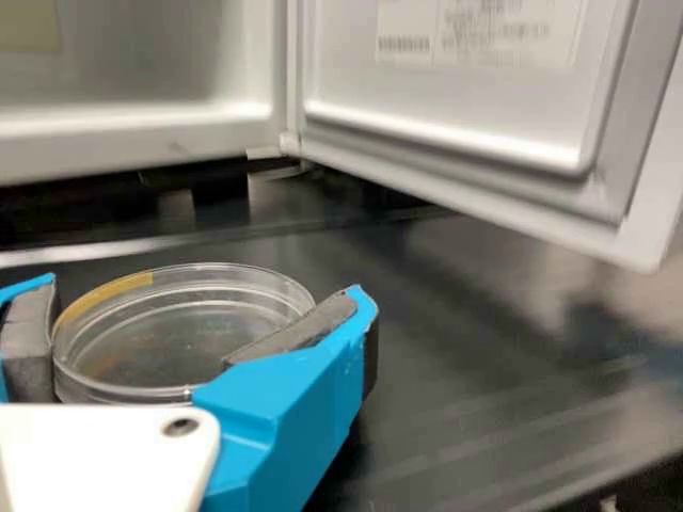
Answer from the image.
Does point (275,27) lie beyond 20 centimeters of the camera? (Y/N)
Y.
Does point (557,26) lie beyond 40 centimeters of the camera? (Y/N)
N.
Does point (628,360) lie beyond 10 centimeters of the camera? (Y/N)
Y.
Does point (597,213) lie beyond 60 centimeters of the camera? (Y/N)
N.
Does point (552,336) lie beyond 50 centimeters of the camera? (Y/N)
N.
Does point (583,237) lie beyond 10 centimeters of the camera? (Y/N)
Y.
